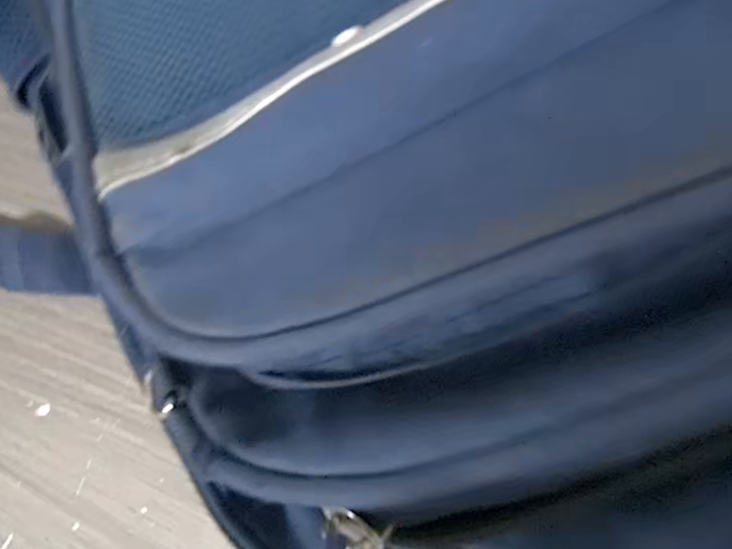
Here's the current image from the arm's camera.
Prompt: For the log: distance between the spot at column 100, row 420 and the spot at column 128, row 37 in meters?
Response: 0.164 m

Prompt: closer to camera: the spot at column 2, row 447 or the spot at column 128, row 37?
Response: the spot at column 128, row 37

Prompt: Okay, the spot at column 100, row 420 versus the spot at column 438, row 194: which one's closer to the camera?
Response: the spot at column 438, row 194

